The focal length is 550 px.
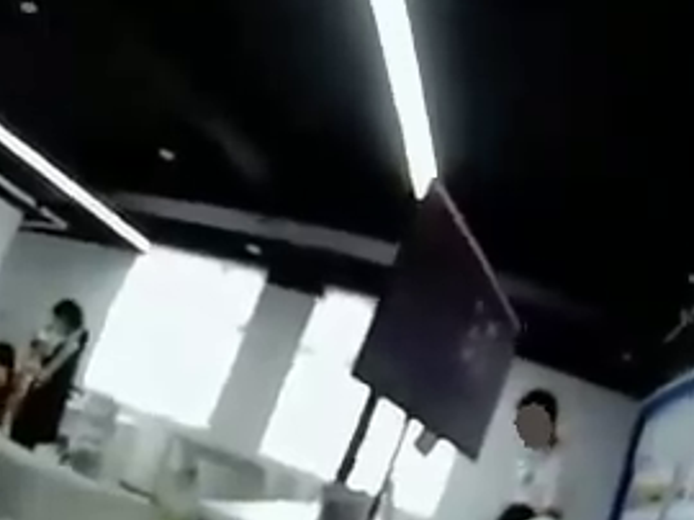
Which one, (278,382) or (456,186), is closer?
(456,186)

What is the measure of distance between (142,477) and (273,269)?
2332mm

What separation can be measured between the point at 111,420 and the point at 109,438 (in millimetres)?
163

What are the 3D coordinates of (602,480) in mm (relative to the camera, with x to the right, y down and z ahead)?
(2172, 1691, 3895)

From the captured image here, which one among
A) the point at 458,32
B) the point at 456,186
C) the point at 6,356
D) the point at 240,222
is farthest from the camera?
the point at 240,222

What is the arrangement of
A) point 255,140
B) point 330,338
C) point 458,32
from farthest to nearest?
point 330,338
point 255,140
point 458,32

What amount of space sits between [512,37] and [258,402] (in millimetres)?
3790

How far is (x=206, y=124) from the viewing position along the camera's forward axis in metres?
3.46

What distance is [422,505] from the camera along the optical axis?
401.9 cm

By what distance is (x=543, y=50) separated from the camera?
6.645 ft

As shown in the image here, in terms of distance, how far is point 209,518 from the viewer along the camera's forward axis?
204.9 cm

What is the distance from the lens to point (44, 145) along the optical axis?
13.338ft

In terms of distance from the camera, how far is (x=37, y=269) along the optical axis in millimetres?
5548

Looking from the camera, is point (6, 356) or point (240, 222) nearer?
point (6, 356)

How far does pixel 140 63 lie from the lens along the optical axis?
2916 mm

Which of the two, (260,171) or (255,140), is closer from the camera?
(255,140)

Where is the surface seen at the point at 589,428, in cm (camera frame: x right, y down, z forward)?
(209.7, 132.0, 414.8)

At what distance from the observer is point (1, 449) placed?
955 millimetres

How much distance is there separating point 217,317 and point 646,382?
4.01 metres

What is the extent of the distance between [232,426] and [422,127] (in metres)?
3.43

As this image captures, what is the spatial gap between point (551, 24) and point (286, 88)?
1498 mm

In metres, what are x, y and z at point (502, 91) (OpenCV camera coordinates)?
(0.705, -0.800, 2.356)

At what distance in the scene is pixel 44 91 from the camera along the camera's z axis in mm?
3340
